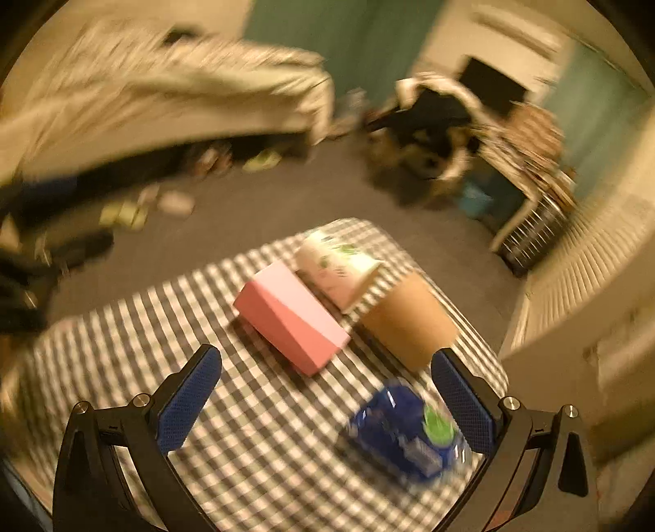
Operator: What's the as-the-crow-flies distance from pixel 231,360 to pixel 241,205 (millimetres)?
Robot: I'd say 1033 millimetres.
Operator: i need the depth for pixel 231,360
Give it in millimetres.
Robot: Pixel 231,360 sits about 216 millimetres away.
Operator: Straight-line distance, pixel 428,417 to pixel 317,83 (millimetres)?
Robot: Approximately 1465 millimetres.
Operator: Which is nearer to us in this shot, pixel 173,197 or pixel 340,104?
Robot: It looks like pixel 173,197 is nearer.
